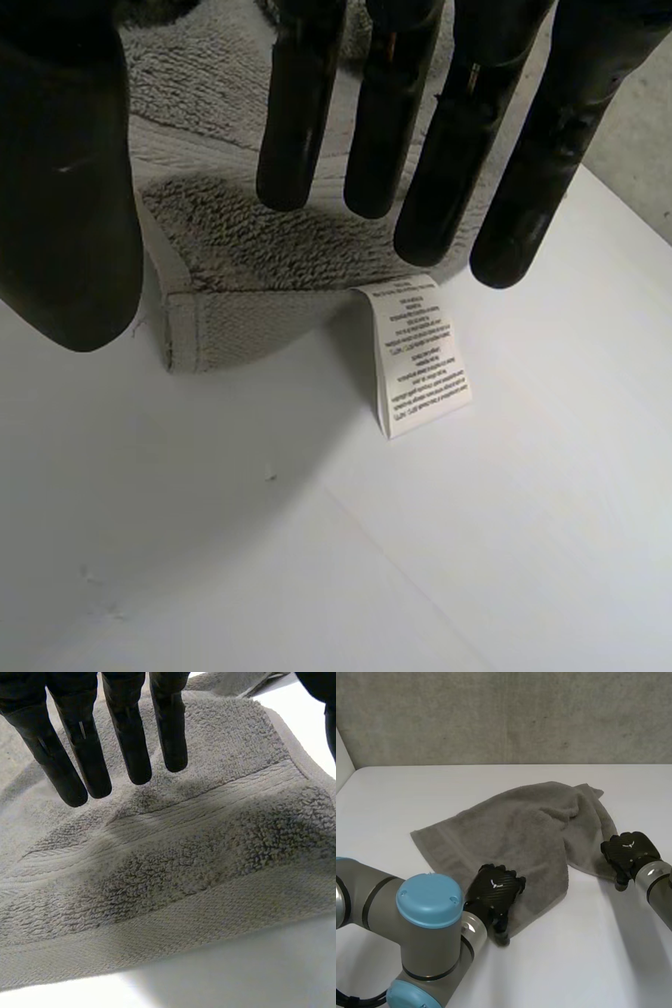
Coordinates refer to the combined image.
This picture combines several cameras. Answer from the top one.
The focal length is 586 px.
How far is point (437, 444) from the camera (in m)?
0.17
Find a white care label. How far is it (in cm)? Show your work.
Location: (419, 359)
Edge pixels: (393, 280), (429, 420)
Apparent size = √((429 - 393)² + (420 - 280)²) = 145 px
Actual size ≈ 4.4 cm
Depth = focal length × actual size / apparent size = 586 × 4.4 / 145 = 17.8 cm
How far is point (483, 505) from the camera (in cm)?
16.8
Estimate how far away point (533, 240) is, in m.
0.13
